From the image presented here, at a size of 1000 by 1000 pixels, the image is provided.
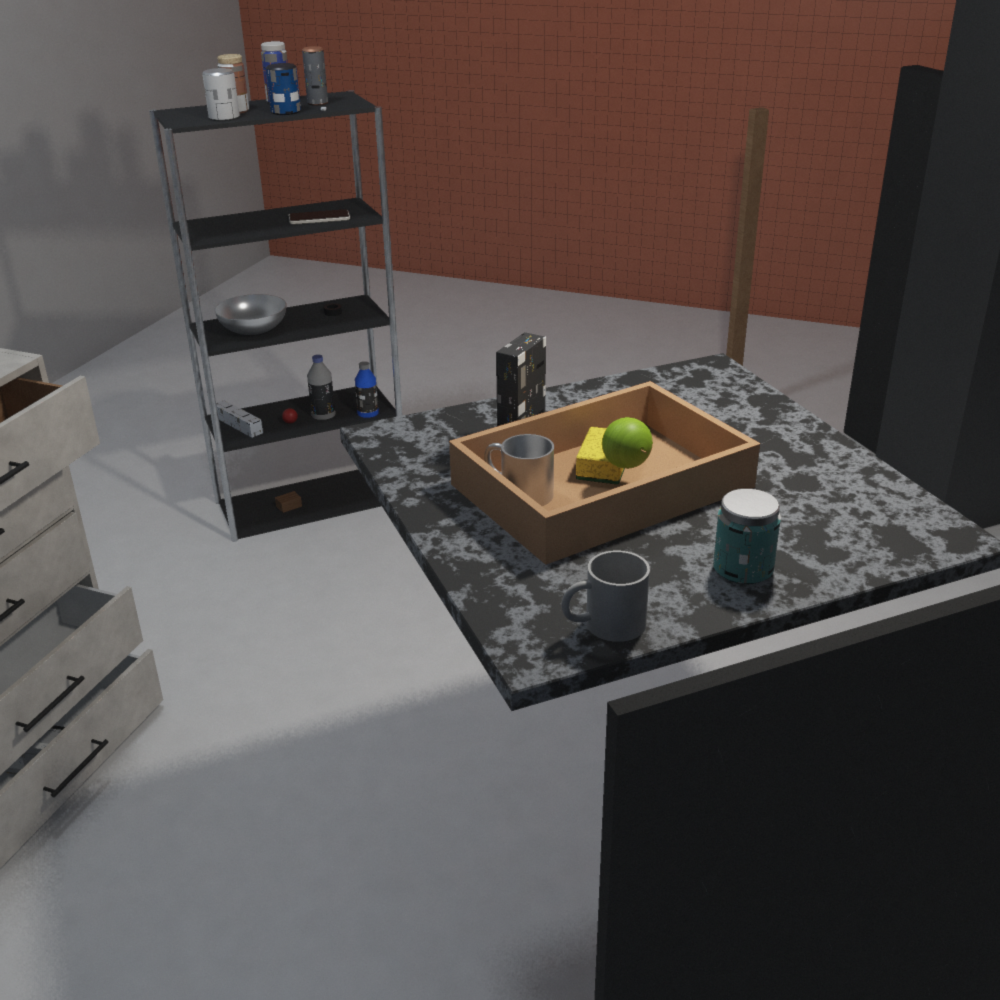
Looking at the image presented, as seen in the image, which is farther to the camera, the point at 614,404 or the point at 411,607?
the point at 411,607

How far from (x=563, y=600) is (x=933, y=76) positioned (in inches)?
93.99

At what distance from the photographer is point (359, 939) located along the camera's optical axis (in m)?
2.08

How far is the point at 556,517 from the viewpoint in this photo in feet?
4.94

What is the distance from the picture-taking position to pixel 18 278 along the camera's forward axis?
3.96 m

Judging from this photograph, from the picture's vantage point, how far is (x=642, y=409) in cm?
185.6

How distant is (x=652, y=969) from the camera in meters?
1.21

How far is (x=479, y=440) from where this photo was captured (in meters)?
1.70

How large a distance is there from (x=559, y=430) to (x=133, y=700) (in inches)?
51.41

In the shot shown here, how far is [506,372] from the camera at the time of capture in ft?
5.64

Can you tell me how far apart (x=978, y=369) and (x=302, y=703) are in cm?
190.6

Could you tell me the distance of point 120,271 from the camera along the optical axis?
4447 millimetres

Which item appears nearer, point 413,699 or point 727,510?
point 727,510

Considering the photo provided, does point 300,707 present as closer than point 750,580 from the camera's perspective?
No

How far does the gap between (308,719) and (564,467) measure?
1141 mm

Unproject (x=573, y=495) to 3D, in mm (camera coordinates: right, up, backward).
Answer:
(110, 7, -1684)

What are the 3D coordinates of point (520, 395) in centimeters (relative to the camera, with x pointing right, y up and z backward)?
(3.2, 16.1, -173.5)
